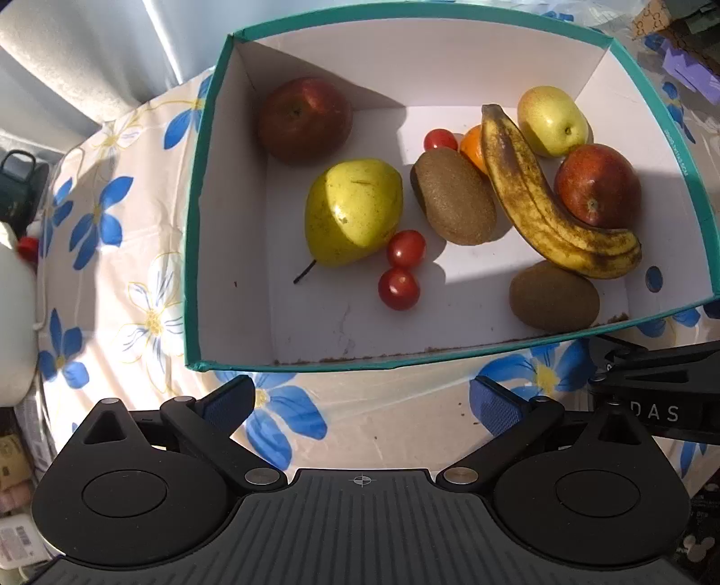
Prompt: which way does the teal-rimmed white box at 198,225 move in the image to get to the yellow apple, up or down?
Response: up

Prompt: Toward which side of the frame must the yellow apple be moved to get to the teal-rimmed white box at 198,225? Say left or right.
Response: left

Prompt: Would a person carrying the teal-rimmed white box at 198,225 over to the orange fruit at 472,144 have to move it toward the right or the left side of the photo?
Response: right

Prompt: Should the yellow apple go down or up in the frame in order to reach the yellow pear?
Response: down

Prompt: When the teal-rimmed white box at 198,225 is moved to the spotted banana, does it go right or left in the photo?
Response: right

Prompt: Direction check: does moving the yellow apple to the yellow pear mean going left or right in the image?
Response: left

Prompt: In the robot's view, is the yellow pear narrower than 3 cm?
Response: no

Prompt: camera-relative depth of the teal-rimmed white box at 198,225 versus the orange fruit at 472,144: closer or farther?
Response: closer

